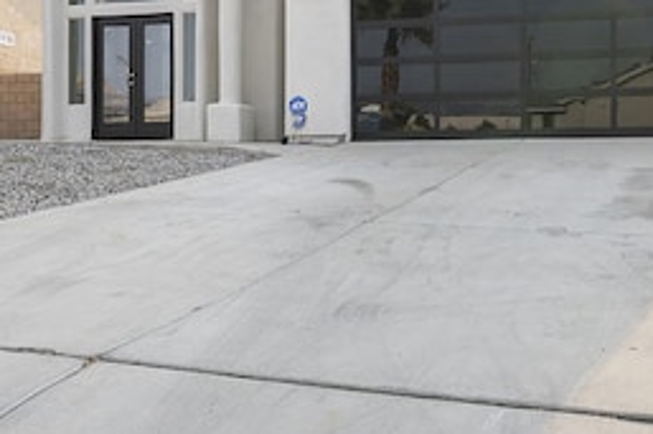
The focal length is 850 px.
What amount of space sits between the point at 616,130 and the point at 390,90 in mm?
3705

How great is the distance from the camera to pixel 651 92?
1202cm

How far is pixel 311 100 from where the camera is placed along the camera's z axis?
1405 centimetres

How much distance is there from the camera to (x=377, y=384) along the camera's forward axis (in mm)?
3517

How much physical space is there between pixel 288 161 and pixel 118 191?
2.90 meters

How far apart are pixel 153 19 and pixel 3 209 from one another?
8477 millimetres

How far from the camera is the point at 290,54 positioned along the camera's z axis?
1413cm

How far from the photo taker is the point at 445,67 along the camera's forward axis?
13348mm

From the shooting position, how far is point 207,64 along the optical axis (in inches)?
593

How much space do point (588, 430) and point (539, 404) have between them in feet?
0.87

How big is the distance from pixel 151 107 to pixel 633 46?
8.47m

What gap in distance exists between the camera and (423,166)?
10.2 m

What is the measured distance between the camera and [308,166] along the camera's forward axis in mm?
10641

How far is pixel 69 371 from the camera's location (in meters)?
3.95

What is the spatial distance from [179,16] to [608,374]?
517 inches

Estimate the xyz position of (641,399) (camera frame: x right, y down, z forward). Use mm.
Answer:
(1197, 699, 3124)

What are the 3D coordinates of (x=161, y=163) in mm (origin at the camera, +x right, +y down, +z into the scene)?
(-1939, -669, 10897)

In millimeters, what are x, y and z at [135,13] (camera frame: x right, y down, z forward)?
(-3261, -3610, 15744)
